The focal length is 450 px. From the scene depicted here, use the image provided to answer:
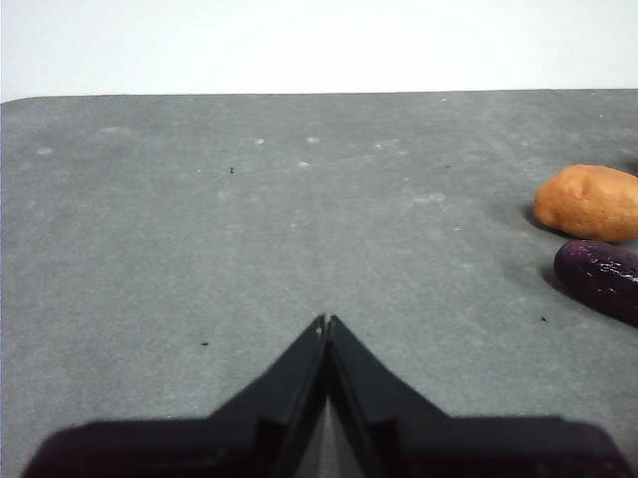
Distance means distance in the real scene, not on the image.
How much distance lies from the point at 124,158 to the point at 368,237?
0.288 metres

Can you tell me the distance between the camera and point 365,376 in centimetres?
9.3

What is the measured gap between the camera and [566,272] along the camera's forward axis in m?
0.310

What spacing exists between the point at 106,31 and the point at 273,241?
1.511ft

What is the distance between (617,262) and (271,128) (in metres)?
0.409

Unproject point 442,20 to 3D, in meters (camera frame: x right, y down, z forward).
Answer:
(0.170, -0.323, 0.668)

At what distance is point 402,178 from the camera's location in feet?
1.526

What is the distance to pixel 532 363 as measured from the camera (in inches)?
10.47

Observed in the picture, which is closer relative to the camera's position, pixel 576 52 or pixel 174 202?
pixel 174 202

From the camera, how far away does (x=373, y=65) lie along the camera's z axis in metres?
0.691

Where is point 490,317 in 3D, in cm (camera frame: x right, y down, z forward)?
(10.8, 5.1, 29.8)

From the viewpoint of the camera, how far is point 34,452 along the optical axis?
212mm

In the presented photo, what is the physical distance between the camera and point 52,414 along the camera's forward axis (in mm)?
229

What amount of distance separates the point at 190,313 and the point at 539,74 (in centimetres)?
69.4

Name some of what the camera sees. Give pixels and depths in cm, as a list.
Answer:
- potato (590,202): 35.2 cm

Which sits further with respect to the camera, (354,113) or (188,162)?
(354,113)

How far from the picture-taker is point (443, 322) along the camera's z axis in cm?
29.2

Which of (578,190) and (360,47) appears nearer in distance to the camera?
(578,190)
